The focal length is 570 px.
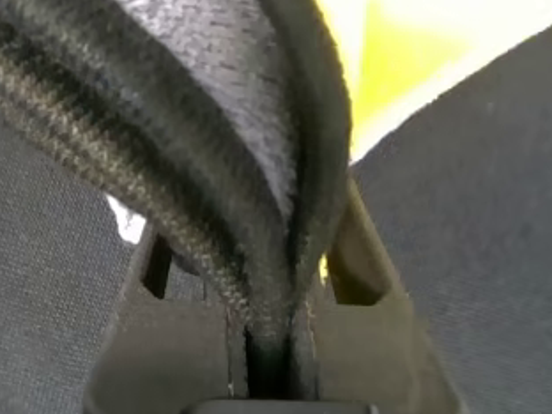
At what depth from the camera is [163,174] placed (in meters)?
0.07

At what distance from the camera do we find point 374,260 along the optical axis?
0.10m

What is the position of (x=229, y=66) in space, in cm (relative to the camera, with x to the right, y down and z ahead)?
(-0.6, -1.8, 7.2)

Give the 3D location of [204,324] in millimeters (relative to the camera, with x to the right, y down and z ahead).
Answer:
(-11, 18, 86)

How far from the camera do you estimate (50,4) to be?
61 mm

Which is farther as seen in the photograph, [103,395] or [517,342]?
[517,342]

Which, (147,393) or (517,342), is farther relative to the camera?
(517,342)

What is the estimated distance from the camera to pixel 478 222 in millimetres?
222

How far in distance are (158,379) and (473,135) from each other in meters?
0.17

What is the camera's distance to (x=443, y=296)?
0.725 feet

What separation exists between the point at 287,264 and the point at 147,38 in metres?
0.04

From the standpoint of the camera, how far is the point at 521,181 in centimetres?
22.4

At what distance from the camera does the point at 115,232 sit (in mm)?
178

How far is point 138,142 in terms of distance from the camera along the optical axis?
0.224 ft

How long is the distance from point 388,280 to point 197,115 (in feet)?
0.15

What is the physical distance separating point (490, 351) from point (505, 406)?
22 millimetres

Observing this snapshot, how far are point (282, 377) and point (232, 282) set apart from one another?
18mm

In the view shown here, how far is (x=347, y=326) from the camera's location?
0.09 m

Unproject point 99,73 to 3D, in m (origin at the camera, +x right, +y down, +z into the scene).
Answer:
(-0.021, -0.016, 0.064)

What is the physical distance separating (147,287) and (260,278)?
0.02 m

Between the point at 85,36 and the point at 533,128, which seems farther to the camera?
the point at 533,128
